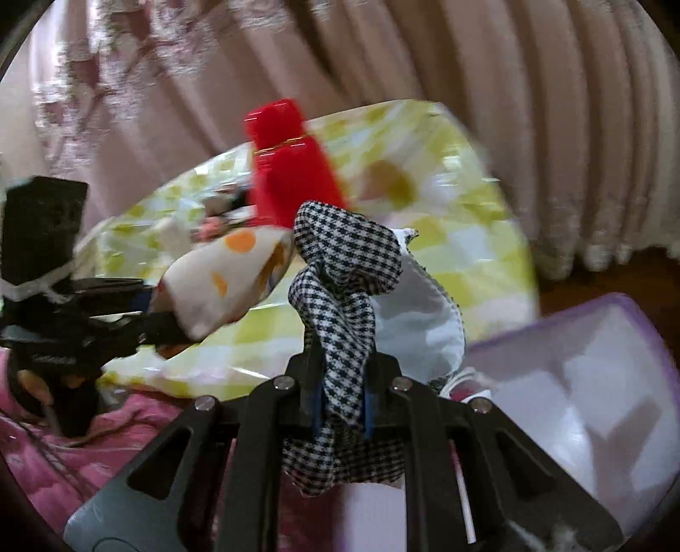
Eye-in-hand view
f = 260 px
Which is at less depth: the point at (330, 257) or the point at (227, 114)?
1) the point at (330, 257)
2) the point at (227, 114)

1) the point at (330, 257)

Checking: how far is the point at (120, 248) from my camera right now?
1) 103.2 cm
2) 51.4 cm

2) 51.4 cm

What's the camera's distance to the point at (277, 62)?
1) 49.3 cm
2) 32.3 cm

1) 49.3 cm

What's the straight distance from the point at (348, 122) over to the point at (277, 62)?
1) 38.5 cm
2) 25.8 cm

2) 25.8 cm

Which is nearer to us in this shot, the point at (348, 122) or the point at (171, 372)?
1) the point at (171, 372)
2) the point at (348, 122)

1) the point at (171, 372)

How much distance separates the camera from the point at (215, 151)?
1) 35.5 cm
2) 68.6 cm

2) 68.6 cm

